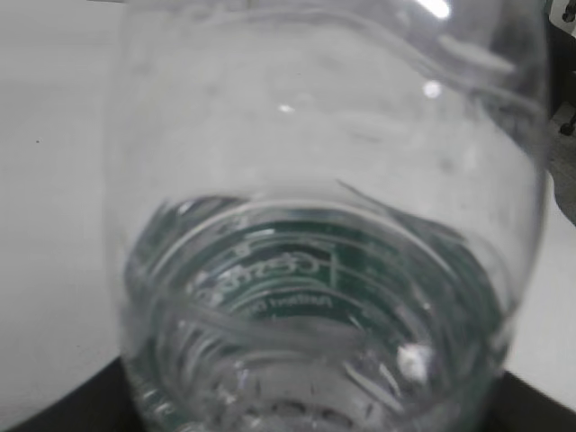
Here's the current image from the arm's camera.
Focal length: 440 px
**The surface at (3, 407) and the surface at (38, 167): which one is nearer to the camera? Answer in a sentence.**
The closer one is the surface at (3, 407).

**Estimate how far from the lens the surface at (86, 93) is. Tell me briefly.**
About 29.1 centimeters from the camera.

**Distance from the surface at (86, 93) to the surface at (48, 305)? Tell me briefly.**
Around 16.7 centimeters.

